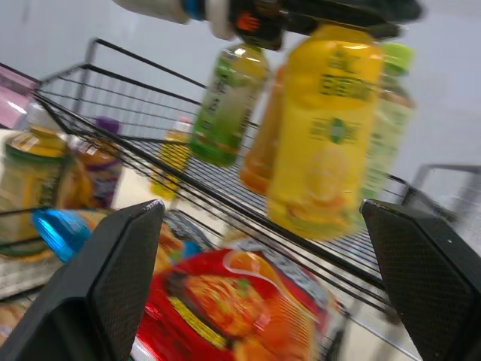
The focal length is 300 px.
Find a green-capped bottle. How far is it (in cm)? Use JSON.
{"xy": [241, 71], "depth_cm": 28.8}
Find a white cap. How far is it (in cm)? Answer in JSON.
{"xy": [37, 116], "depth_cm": 27.5}
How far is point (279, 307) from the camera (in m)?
0.224
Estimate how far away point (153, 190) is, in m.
0.581
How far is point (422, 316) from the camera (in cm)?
7.1
